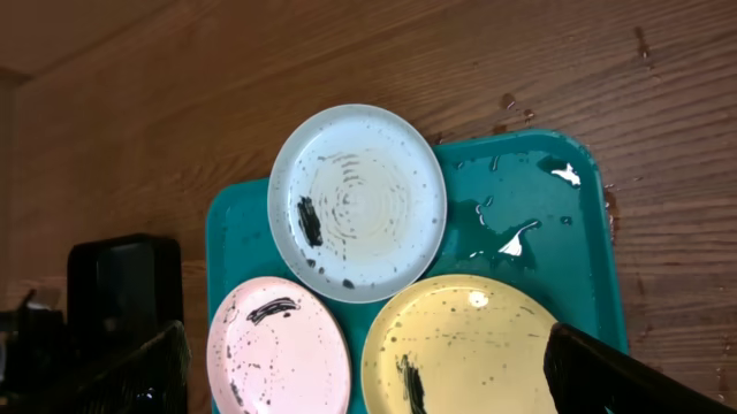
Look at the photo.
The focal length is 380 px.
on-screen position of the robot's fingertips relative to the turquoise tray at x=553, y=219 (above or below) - below
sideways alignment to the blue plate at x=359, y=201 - 0.7 centimetres to the left
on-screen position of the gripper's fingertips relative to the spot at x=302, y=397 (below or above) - above
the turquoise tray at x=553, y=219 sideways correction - 15.2 centimetres to the right
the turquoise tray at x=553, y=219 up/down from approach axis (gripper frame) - 6.5 centimetres down
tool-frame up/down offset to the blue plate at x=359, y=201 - 7.8 centimetres down
